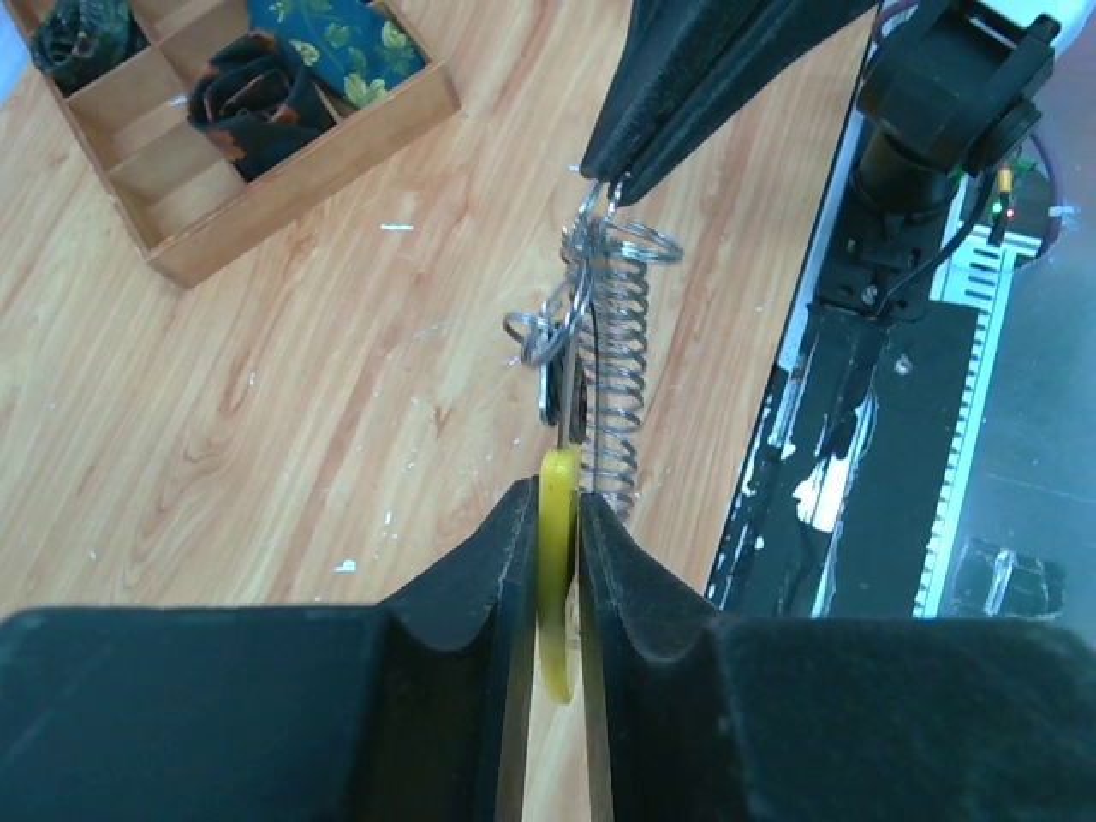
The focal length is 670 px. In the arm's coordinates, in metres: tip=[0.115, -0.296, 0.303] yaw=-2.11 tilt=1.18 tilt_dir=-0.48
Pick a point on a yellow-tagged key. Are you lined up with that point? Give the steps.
Yellow-tagged key: at (557, 526)
Spot straight below the gripper: (555, 500)
Offset right in the image ≈ 0.003 m
Offset up in the image ≈ -0.009 m
Image right, in the arm's axes = (cos(yaw), sin(yaw)) = (cos(-2.11), sin(-2.11)) = (-0.513, -0.858)
Image up, in the arm's axes = (-sin(yaw), cos(yaw)) = (0.858, -0.513)
Move = offset right × image right + offset up × image up = 0.003 × (-0.513, -0.858) + (-0.009) × (0.858, -0.513) = (-0.009, 0.002) m
Target = tip + move = (0.115, -0.296) + (-0.009, 0.002) = (0.106, -0.294) m
Length of the move = √((-0.009)² + 0.002²) = 0.009 m
Lined up (within 0.02 m)? 0.009 < 0.02, so yes
